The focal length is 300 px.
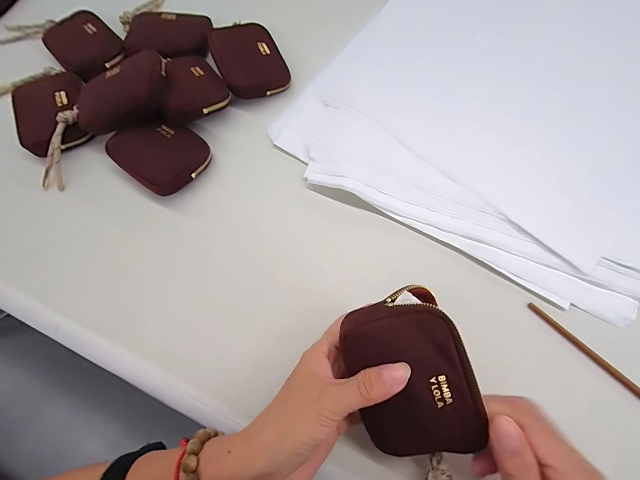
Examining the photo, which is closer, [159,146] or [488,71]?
[159,146]

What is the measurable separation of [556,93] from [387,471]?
1.662ft

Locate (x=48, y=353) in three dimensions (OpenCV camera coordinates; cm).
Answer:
(-109.8, 45.8, 123.5)

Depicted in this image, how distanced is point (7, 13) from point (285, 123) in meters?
0.524

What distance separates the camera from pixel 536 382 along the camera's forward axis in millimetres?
279

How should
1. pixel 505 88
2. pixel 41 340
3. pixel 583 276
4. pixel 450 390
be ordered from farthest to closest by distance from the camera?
pixel 41 340 → pixel 505 88 → pixel 583 276 → pixel 450 390

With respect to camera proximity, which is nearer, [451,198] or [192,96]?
[451,198]

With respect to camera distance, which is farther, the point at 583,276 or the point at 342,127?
the point at 342,127

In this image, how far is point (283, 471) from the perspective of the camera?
7.54 inches

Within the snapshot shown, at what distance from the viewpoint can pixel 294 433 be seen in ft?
0.613

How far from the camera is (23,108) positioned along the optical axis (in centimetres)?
37.3

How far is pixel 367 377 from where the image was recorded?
7.88 inches

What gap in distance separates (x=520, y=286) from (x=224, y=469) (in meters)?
0.296

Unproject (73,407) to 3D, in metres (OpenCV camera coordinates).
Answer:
(-1.122, 0.762, 1.386)

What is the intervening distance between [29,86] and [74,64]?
63 millimetres

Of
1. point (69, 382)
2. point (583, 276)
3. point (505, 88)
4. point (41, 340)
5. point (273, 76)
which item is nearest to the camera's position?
point (583, 276)

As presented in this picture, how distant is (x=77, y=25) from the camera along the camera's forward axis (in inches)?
16.50

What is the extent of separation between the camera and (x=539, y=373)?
27.9 centimetres

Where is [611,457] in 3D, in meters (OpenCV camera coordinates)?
(0.256, 0.191, 0.268)

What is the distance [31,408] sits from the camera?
128.3 centimetres

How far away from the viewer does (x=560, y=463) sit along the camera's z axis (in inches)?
6.95

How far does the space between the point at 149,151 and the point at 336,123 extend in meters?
0.217

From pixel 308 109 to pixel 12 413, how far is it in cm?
174.1
